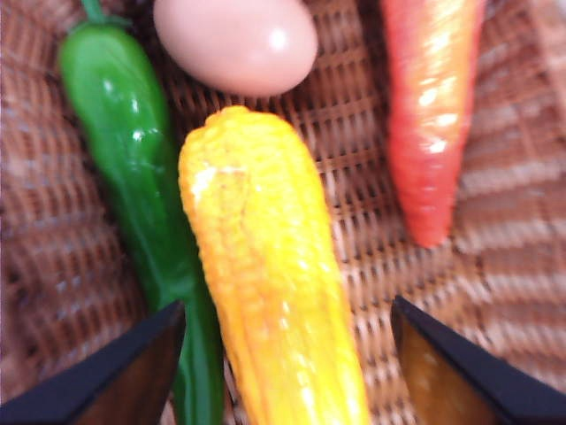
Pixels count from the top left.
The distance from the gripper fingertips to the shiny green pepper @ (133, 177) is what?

Approximately 0.072m.

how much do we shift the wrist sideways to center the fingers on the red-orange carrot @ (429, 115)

Just about 0.050m right.

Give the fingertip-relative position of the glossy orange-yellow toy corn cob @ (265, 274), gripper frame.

Looks like 0.008m left, 0.009m up and 0.006m forward.

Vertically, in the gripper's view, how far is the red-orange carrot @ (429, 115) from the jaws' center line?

0.053m up in the wrist view.

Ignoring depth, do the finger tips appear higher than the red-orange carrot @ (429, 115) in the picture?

No.

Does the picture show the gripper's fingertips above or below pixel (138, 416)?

The gripper's fingertips appear above pixel (138, 416) in the picture.

